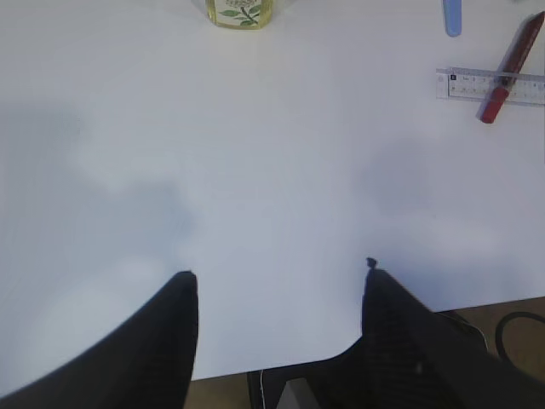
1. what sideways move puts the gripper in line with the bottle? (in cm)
left: 3.1
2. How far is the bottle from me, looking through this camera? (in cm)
37.0
